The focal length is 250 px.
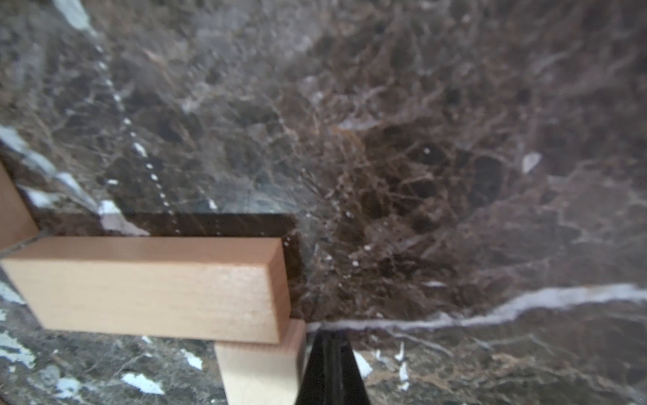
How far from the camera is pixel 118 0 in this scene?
0.06m

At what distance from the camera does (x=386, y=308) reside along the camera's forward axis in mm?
87

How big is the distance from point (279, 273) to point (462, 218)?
0.06m

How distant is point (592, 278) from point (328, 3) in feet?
0.34

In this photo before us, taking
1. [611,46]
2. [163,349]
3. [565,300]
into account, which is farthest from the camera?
[163,349]

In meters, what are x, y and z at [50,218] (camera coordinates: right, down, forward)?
(-0.099, 0.005, 0.091)

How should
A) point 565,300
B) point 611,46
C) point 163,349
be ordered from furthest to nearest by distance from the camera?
1. point 163,349
2. point 565,300
3. point 611,46

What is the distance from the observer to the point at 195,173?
0.253 ft

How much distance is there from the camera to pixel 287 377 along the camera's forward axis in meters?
0.09

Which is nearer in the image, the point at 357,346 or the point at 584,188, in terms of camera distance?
the point at 584,188

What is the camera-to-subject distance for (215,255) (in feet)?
0.24

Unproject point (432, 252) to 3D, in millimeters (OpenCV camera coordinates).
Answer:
(34, 15, 76)

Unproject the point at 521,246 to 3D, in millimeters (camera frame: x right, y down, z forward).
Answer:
(59, 12, 72)

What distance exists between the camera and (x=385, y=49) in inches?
2.28

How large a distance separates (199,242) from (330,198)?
0.04 m

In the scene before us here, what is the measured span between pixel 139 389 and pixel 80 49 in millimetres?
145

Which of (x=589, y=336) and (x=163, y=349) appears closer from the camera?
(x=589, y=336)

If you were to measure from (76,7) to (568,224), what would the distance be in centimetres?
14.1

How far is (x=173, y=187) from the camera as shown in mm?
80

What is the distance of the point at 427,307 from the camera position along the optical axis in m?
0.08

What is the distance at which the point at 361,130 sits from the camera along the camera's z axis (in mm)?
66

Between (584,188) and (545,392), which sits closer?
(584,188)

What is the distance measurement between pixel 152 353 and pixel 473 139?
15.2cm
